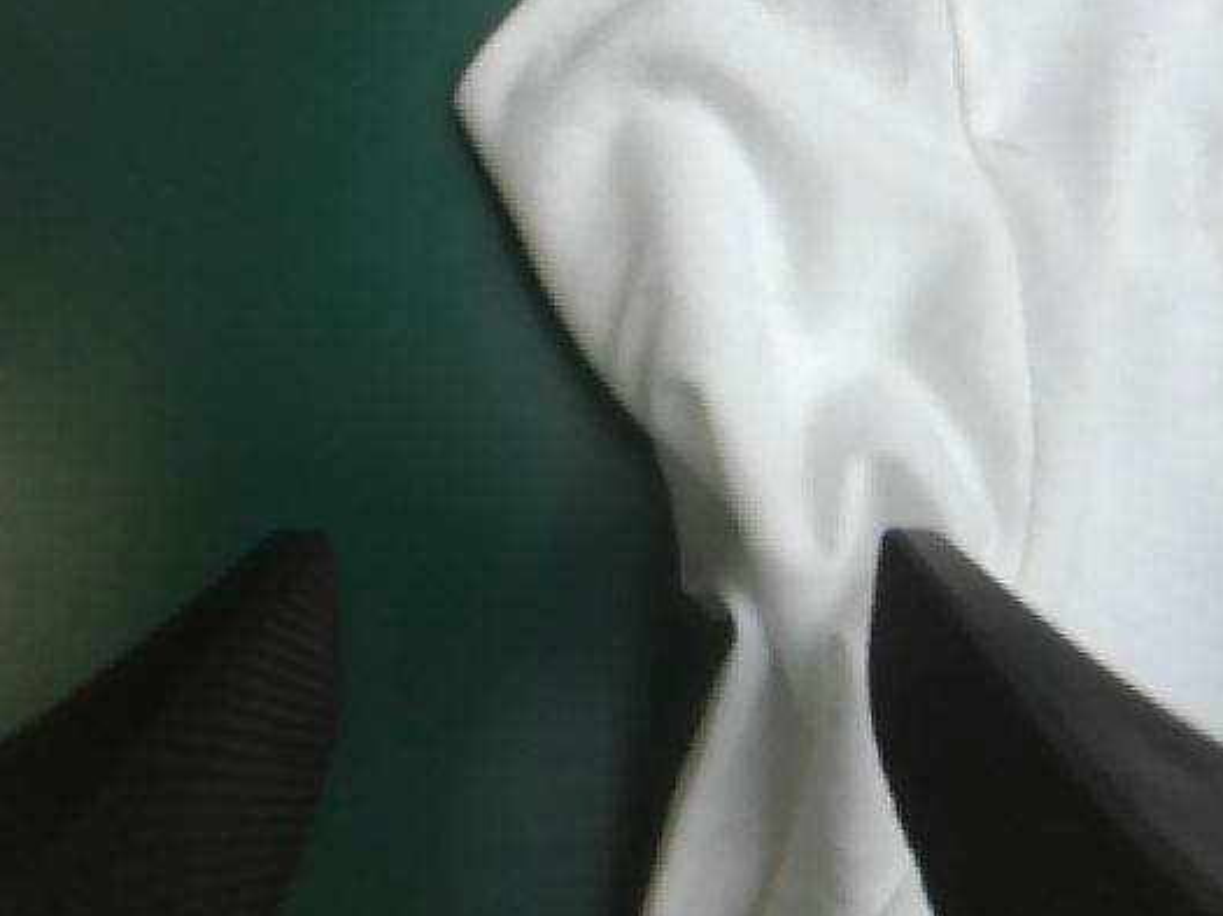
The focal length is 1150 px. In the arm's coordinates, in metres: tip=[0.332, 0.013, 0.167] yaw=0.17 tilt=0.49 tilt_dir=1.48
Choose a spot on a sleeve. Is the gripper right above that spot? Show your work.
Sleeve: pixel (718, 127)
Going straight down, the gripper lands at: (553, 543)
Offset right in the picture: about 0.028 m
Offset up in the picture: about 0.068 m
Picture right, in the arm's axes = (cos(yaw), sin(yaw)) = (cos(0.17), sin(0.17)) = (0.986, 0.169)
Picture up, in the arm's axes = (-sin(yaw), cos(yaw)) = (-0.169, 0.986)
Move = offset right * picture right + offset up * picture up = 0.028 * (0.986, 0.169) + 0.068 * (-0.169, 0.986) = (0.016, 0.072) m
Target = tip + move = (0.332, 0.013) + (0.016, 0.072) = (0.348, 0.085) m
Distance to move = sqrt(0.016^2 + 0.072^2) = 0.074 m
Lined up (within 0.02 m)? 0.074 >= 0.02, so no
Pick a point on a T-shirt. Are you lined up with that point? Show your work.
T-shirt: pixel (921, 150)
Going straight down, the gripper lands at: (553, 543)
Offset right in the picture: about 0.064 m
Offset up in the picture: about 0.064 m
Picture right, in the arm's axes = (cos(yaw), sin(yaw)) = (cos(0.17), sin(0.17)) = (0.986, 0.169)
Picture up, in the arm's axes = (-sin(yaw), cos(yaw)) = (-0.169, 0.986)
Move = offset right * picture right + offset up * picture up = 0.064 * (0.986, 0.169) + 0.064 * (-0.169, 0.986) = (0.052, 0.074) m
Target = tip + move = (0.332, 0.013) + (0.052, 0.074) = (0.384, 0.087) m
Distance to move = sqrt(0.052^2 + 0.074^2) = 0.090 m
Lined up (within 0.02 m)? 0.090 >= 0.02, so no
